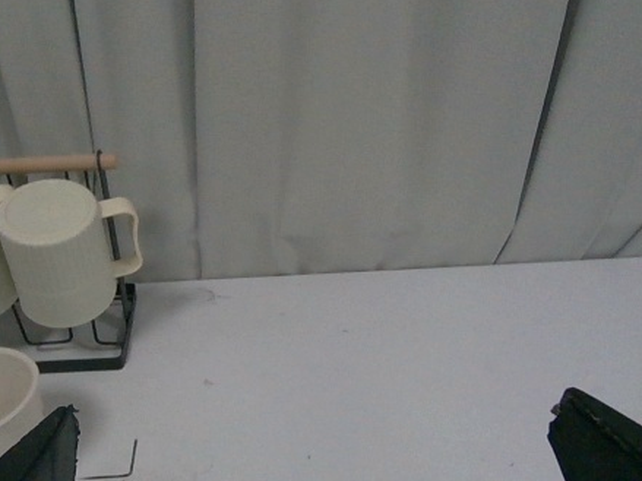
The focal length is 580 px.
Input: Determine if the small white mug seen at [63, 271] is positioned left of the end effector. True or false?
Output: True.
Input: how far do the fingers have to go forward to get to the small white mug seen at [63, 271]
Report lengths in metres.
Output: 0.31 m.
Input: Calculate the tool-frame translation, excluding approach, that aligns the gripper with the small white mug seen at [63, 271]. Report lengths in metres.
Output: Left 0.15 m / down 0.15 m.
